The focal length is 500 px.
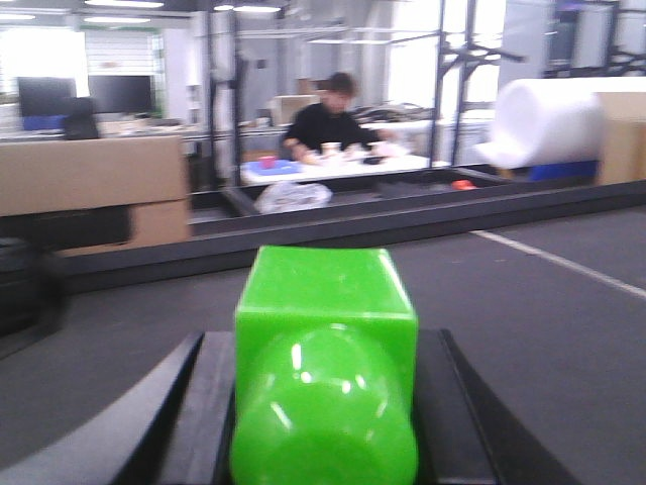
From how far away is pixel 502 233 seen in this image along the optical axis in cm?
130.9

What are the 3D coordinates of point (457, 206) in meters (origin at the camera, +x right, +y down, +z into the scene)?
(0.384, -0.035, 1.306)

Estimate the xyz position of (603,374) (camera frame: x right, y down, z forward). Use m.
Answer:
(0.419, 0.221, 0.718)

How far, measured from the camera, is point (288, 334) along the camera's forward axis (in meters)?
0.092

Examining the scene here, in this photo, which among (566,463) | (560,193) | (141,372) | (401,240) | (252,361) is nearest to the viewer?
(252,361)

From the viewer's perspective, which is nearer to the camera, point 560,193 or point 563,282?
point 563,282

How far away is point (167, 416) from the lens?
0.089 metres

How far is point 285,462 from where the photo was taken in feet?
0.254

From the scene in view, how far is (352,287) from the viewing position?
0.103m

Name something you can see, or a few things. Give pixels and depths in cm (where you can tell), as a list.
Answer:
- belt (545, 304): 90.2 cm
- green block (323, 304): 9.6 cm
- big white roll (545, 120)

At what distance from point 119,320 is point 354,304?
87.3 cm

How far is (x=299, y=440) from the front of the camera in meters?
0.078

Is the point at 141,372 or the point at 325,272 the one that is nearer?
the point at 325,272

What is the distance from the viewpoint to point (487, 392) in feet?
0.321

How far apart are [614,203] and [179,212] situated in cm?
128.8

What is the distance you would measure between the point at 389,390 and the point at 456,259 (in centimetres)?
107.0

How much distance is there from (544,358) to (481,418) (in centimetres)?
75.6

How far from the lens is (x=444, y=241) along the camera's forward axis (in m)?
1.236
